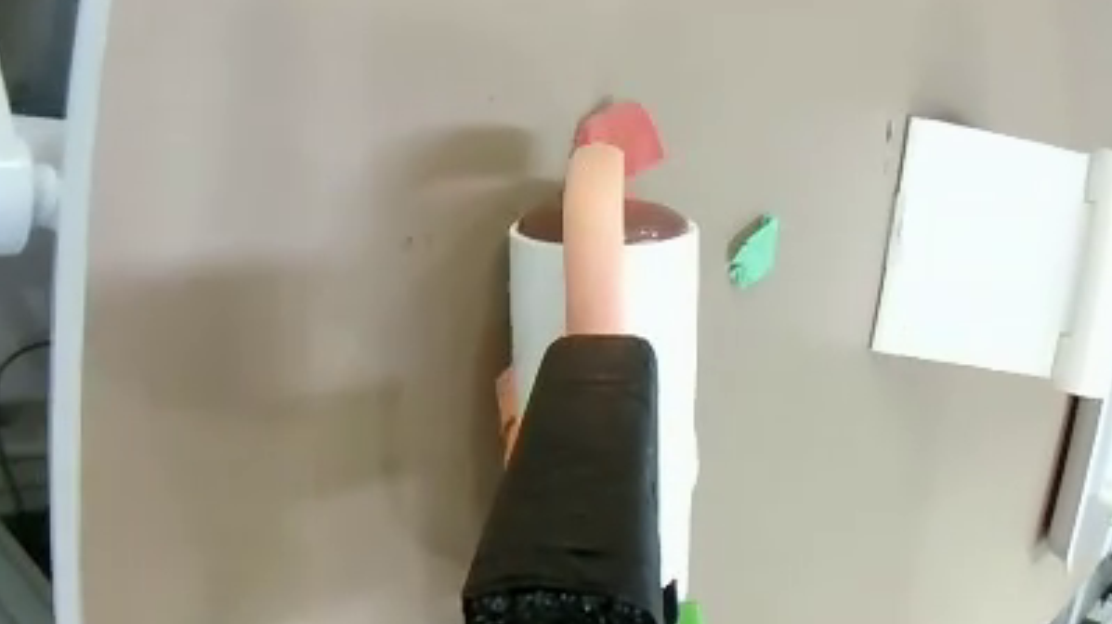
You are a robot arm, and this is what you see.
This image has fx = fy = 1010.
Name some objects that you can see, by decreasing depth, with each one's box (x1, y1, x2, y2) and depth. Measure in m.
- green paper scrap: [727, 214, 780, 290]; 0.332 m
- red paper scrap: [574, 100, 663, 178]; 0.275 m
- white cup: [507, 220, 700, 599]; 0.213 m

